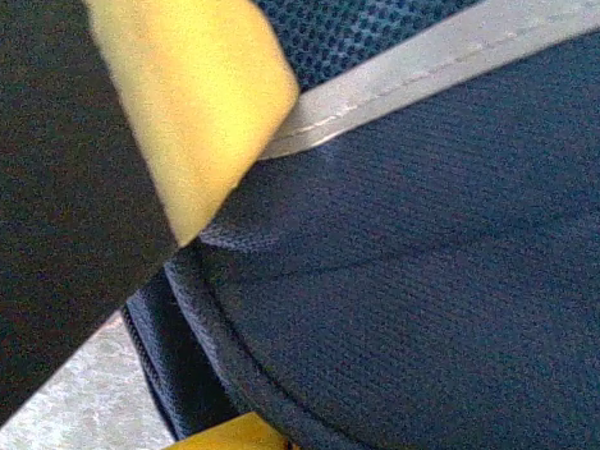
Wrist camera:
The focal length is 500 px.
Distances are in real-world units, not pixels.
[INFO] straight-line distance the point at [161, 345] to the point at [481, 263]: 0.073 m
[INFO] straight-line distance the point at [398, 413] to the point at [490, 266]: 0.023 m
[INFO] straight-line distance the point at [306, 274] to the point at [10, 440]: 0.208 m
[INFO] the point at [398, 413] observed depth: 0.065 m
